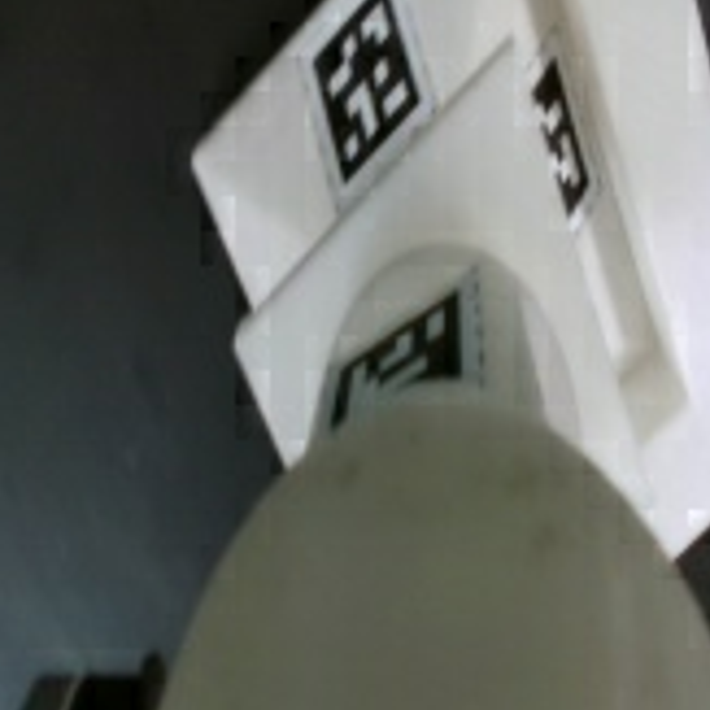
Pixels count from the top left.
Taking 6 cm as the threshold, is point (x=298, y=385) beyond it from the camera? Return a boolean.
True
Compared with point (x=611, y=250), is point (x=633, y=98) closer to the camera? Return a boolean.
True
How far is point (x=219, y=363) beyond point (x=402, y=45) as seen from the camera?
3.5 cm farther.
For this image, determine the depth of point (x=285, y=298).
It's about 12.3 cm away.
